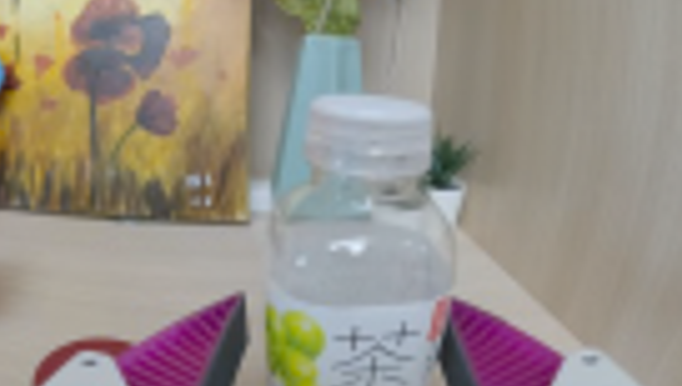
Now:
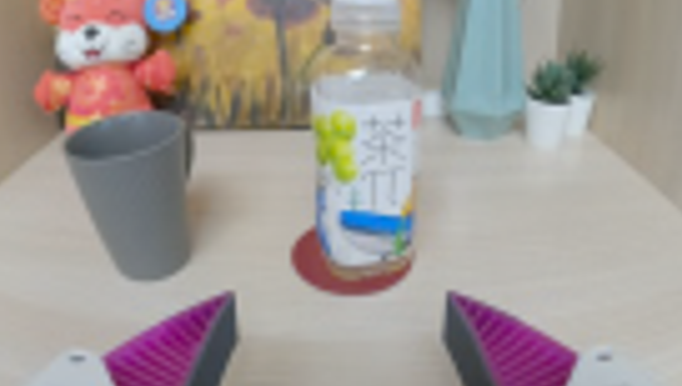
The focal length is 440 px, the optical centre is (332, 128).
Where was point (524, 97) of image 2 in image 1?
hidden
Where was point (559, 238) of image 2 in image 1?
hidden
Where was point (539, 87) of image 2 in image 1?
hidden
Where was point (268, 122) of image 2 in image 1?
[77, 209]
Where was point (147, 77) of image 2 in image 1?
out of view
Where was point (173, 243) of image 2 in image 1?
out of view
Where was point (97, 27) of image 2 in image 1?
out of view
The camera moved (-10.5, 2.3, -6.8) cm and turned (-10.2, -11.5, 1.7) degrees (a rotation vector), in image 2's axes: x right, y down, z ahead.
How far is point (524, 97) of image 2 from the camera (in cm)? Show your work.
Match in image 1: hidden, so can't triangulate
Depth ~ 49.0 cm
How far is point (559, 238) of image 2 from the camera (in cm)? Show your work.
Match in image 1: hidden, so can't triangulate
Depth ~ 31.8 cm
